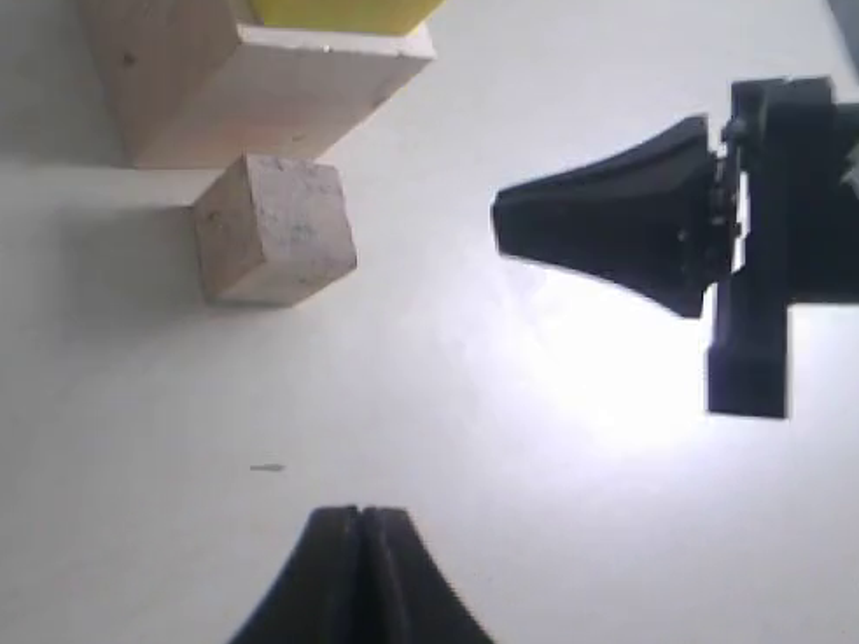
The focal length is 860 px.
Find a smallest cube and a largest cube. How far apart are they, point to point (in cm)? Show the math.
Smallest cube: at (275, 237), depth: about 27.7 cm
Largest cube: at (209, 88), depth: about 26.1 cm
Gap in the image plane: about 4.7 cm
Depth gap = 27.7 - 26.1 = 1.6 cm
Distance = sqrt(gap in the image plane^2 + depth gap^2) = sqrt(4.7^2 + 1.6^2) = 5.0 cm
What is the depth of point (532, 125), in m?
0.458
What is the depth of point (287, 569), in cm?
9.7
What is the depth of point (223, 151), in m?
0.308
